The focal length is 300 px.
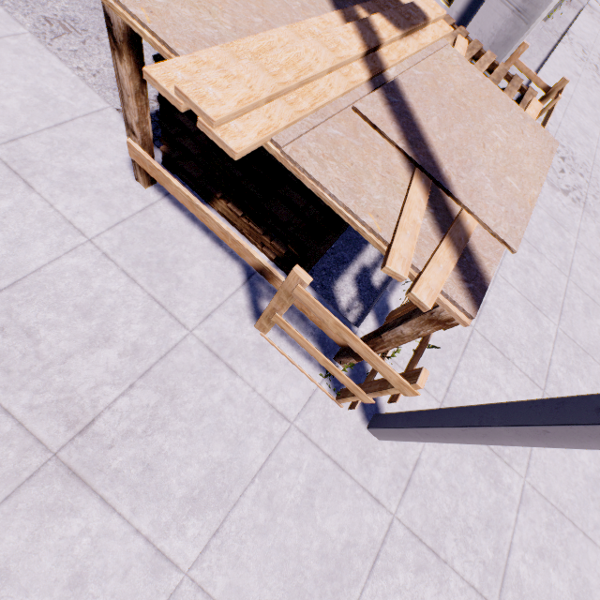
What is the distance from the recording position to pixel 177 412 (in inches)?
96.9

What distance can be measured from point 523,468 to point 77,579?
167 inches

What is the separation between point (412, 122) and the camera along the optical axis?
2225mm

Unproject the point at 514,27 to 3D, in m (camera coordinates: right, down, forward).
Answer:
(3.76, -4.78, 5.26)

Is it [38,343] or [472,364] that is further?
[472,364]

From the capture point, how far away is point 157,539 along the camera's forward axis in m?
2.12

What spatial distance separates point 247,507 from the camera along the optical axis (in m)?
2.38

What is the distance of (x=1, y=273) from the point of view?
2.42 meters

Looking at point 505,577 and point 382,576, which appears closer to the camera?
point 382,576

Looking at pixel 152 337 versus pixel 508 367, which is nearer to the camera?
pixel 152 337

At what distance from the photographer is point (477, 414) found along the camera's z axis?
1.90 m

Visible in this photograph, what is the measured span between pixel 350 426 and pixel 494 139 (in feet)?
9.45

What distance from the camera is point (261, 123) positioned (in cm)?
171

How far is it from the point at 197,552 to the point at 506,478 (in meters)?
3.20

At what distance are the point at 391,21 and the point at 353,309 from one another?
2789mm

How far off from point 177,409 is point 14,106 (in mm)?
3420

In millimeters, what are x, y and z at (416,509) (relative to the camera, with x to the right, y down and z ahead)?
(1097, 1970, 2820)

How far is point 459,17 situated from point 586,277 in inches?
214

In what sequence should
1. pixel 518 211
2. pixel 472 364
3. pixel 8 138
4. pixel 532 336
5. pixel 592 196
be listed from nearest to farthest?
pixel 518 211 → pixel 8 138 → pixel 472 364 → pixel 532 336 → pixel 592 196

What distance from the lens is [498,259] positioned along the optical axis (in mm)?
2037

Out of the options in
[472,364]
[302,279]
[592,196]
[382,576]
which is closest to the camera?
[302,279]

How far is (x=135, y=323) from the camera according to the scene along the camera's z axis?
2609 mm

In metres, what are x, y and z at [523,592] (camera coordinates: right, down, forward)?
(2.13, 2.79, 2.86)
